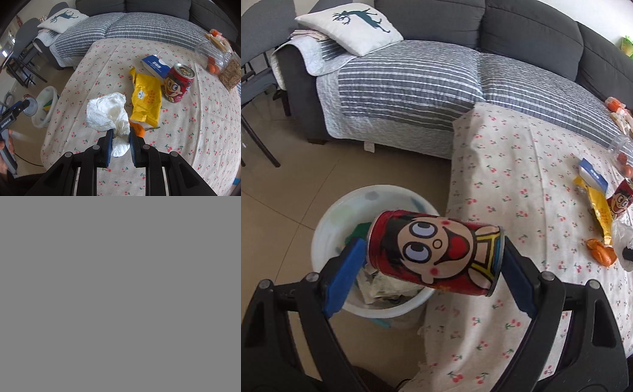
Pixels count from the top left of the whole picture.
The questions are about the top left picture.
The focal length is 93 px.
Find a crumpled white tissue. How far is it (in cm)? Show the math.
Pixel: (107, 110)
Edge pixels: (91, 128), (129, 122)
Size in the image = √((129 − 91)² + (128 − 122)²) = 38 px
Physical size ≈ 5.0 cm
Depth = focal length × physical size / size in the image = 93 × 5.0 / 38 = 12.2 cm
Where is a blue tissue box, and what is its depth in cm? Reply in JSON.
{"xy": [156, 66], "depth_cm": 22.2}
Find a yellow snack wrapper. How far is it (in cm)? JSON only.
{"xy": [145, 99], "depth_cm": 20.1}
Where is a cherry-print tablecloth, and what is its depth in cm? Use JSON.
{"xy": [195, 135], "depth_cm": 15.3}
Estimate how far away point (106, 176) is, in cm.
15.3
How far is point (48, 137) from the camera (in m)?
0.209
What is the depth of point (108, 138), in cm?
9.0
